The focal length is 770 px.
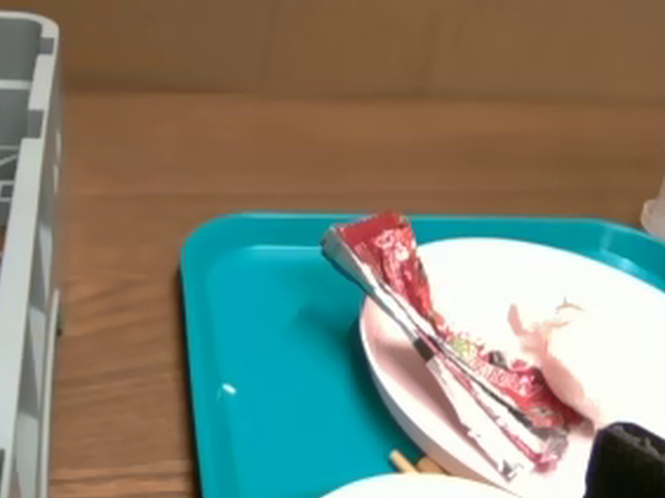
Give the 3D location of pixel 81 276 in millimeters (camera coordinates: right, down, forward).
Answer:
(-132, 14, 389)

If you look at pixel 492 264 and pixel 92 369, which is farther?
pixel 492 264

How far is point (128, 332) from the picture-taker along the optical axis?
0.360 m

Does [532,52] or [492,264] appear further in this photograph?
[532,52]

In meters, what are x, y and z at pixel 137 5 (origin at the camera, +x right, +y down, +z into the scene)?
(-0.147, -0.183, 0.550)

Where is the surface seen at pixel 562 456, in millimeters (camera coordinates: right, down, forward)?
(91, 83, 332)

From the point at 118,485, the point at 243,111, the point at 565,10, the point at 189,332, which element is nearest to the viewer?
the point at 118,485

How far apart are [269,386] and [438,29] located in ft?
1.314

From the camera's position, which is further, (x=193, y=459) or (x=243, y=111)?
(x=243, y=111)

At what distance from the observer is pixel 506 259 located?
0.435 meters

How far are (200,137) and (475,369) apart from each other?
28.7cm

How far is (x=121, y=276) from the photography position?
0.395 meters

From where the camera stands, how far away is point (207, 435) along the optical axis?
0.300m

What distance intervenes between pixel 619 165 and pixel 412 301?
0.341 metres

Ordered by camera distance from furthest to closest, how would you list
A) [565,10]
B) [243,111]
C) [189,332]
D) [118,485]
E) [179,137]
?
1. [565,10]
2. [243,111]
3. [179,137]
4. [189,332]
5. [118,485]

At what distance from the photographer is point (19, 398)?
193 mm

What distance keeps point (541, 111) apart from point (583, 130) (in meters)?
0.041

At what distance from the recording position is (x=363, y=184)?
52.6cm

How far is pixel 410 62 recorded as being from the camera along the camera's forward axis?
0.652m

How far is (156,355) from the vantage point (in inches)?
13.78

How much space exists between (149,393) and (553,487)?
16.8 centimetres

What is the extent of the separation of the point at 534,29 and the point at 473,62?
5.8cm

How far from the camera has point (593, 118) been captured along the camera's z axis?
2.303 feet
